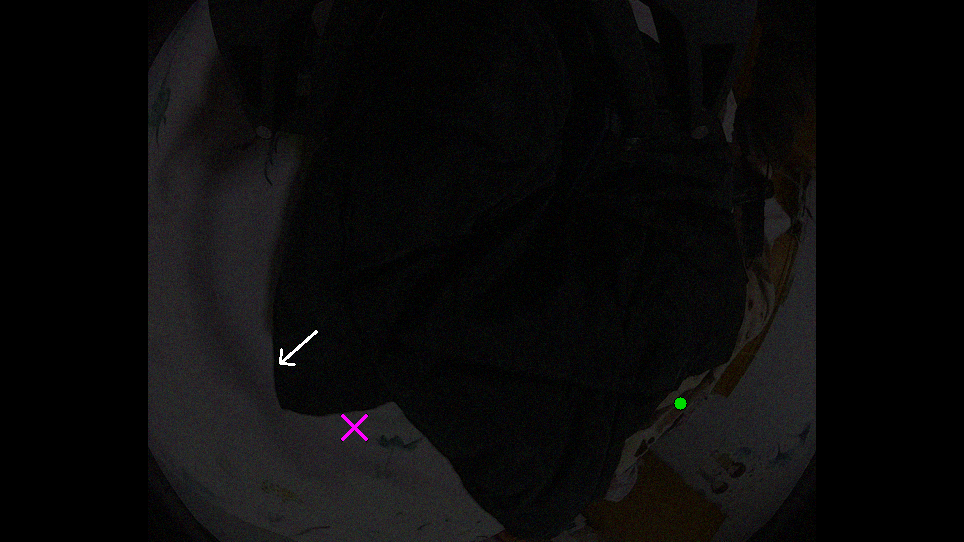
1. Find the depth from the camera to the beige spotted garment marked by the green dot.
62.9 cm.
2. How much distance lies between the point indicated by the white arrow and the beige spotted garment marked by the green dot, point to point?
108.9 cm.
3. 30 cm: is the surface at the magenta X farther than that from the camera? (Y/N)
N.
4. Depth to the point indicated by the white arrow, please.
8.2 cm.
